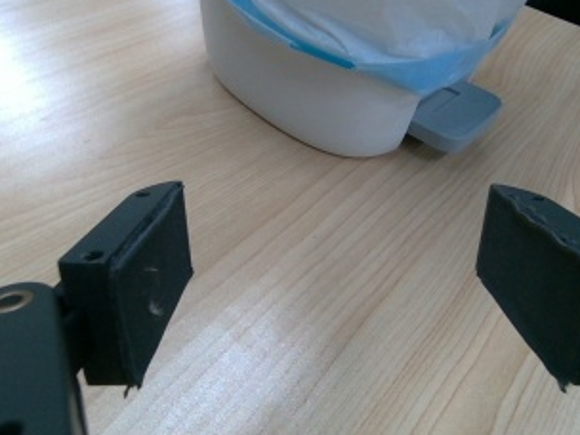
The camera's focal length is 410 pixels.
am i right that pixel <159, 365> is further from camera than pixel <63, 58>
No.

How much distance separates the camera from pixel <481, 27> in cm?
19.6

Of pixel <369, 413> and pixel <323, 54>, which is a longer way from the camera?
pixel <323, 54>

what depth is pixel <245, 369> at
Measure in cm.
17.5

depth of pixel <56, 98>
Measure in cm.
28.0

